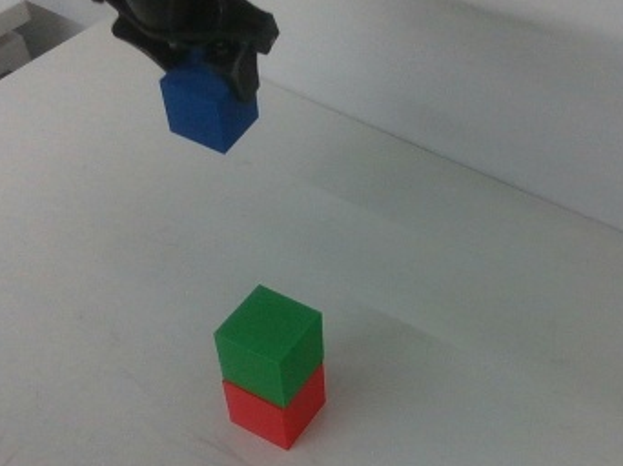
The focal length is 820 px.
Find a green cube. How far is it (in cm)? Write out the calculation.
Location: (270, 339)
Edge pixels: (226, 322), (316, 367)
Size in the image = √((316 - 226)² + (367 - 322)²) = 101 px
Real size ≈ 6.9 cm
Depth = focal length · real size / size in the image = 820 · 6.9 / 101 = 56.0 cm
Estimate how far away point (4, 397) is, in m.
0.605
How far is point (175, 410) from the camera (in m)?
0.603
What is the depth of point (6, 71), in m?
0.963
